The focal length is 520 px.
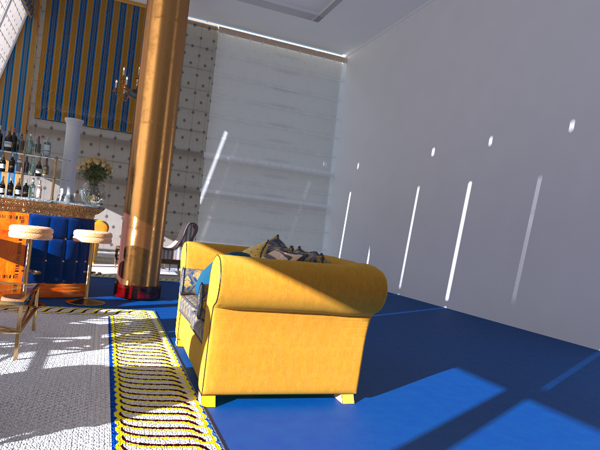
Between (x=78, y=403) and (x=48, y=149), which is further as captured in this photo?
(x=48, y=149)

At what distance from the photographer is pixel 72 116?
11.5 m

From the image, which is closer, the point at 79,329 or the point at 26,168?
the point at 79,329

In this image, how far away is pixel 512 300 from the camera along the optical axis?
7.43 meters

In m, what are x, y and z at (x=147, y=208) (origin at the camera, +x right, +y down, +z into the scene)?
(-1.94, -0.26, 6.15)

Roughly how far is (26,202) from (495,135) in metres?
6.55

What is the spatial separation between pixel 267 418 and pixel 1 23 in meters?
10.1

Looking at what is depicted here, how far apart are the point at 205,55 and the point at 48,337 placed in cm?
1005

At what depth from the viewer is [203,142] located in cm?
1264

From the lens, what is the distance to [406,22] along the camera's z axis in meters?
11.1

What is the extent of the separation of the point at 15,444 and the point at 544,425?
2.81 meters

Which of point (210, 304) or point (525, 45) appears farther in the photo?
point (525, 45)

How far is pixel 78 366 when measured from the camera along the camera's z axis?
327 centimetres

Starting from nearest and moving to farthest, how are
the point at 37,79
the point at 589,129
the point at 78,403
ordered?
the point at 78,403, the point at 589,129, the point at 37,79

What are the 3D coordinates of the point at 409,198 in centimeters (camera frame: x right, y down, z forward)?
(194, -62, 1024)

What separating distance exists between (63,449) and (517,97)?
7.54m

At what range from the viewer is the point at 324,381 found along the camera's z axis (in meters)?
3.05

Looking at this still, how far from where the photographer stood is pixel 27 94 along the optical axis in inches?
441

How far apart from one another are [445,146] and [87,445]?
27.1 feet

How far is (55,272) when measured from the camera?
5715mm

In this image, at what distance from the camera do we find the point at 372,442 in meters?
2.58

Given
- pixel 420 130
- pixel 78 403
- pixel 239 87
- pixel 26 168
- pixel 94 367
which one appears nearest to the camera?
pixel 78 403

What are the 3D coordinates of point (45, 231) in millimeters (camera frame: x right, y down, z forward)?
(-2597, 6, 5078)
